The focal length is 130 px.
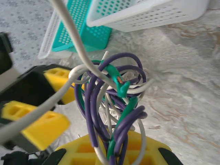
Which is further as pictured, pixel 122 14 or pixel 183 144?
pixel 122 14

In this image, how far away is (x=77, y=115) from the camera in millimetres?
437

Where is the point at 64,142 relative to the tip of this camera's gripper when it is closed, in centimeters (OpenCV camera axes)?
(-15.9, 16.8, 36.2)

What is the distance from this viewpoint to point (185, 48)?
0.762ft

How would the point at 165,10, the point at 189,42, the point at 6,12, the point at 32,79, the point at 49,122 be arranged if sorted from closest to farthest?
the point at 49,122, the point at 32,79, the point at 165,10, the point at 189,42, the point at 6,12

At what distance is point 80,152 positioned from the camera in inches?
2.57

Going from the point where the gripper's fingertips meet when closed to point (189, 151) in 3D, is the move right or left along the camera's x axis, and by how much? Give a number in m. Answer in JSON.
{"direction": "right", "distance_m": 0.109}

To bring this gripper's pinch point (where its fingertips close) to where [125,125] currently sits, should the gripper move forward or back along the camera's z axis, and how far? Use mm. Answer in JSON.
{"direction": "back", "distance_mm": 36}

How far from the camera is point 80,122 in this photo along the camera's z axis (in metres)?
0.41

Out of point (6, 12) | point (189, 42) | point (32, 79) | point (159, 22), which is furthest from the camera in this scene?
point (6, 12)

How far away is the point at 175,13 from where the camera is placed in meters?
0.21

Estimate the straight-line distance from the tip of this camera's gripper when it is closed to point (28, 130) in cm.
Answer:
7.3

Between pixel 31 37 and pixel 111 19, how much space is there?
65.5cm

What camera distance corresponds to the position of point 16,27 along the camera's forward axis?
2.216ft

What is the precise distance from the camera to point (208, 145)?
0.565 ft

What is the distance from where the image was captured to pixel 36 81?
0.19 metres

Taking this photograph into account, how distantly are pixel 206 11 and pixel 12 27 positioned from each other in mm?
801

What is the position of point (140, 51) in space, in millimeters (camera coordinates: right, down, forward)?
(69, -73, 311)

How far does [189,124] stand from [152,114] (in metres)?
0.06

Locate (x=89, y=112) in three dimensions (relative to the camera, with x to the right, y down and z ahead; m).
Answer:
(-0.010, 0.014, 0.062)

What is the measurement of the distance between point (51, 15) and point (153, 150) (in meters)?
0.91

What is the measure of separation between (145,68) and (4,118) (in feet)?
0.80

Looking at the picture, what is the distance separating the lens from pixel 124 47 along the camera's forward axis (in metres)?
0.36

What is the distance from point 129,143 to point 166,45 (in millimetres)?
241

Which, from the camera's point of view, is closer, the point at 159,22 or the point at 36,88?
the point at 36,88

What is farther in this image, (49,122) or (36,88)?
(36,88)

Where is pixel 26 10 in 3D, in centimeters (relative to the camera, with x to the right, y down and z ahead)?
(-44.3, -38.0, 70.2)
